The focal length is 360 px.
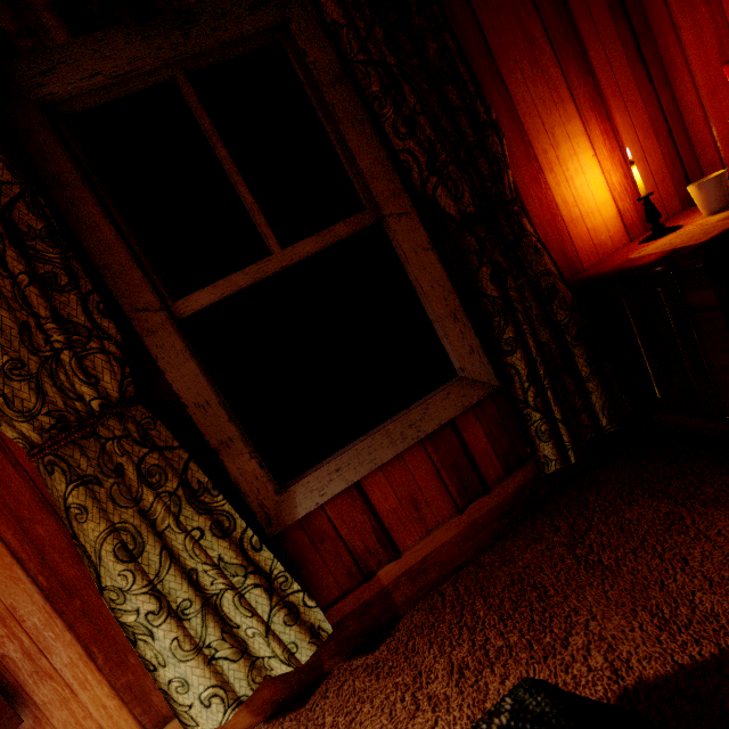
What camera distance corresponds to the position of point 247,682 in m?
1.19

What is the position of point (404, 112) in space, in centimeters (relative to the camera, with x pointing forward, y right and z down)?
(124, 14, -86)

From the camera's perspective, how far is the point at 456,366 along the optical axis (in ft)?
4.98

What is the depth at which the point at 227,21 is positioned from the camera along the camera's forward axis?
48.1 inches

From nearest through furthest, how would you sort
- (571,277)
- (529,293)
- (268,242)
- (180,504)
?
(180,504), (268,242), (529,293), (571,277)

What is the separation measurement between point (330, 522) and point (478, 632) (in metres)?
0.62

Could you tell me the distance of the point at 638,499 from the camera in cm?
141

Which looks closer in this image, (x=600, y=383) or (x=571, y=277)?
(x=600, y=383)

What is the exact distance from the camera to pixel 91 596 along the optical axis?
1.20 m

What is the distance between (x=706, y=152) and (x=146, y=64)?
241cm

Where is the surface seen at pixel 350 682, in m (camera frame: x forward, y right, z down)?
(1.31, -0.05, 1.15)

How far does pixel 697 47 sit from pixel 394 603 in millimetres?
2698

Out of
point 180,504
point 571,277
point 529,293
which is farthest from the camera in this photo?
point 571,277

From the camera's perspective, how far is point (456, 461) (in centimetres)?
151

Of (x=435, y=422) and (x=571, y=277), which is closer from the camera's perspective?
(x=435, y=422)

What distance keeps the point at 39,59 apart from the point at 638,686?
2.39m

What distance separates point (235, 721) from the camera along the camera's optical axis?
1.32m

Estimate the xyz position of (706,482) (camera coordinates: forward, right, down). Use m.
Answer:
(1.33, 1.25, 0.43)

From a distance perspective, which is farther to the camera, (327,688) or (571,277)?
(571,277)

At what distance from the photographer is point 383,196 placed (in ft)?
4.51

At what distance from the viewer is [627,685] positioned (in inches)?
36.6

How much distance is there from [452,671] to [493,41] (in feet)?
7.70

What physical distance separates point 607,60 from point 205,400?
7.36 ft
